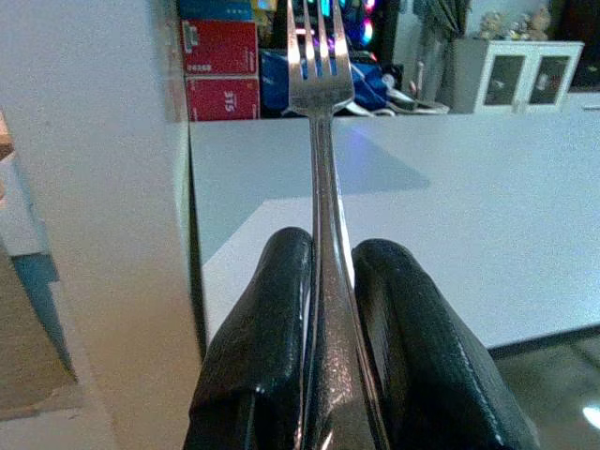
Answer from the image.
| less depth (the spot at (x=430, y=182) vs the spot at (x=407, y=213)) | spot at (x=407, y=213) |
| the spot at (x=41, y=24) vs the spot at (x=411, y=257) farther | spot at (x=41, y=24) |
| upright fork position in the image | (x=321, y=112) |
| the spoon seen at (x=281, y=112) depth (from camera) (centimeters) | No spoon in view |
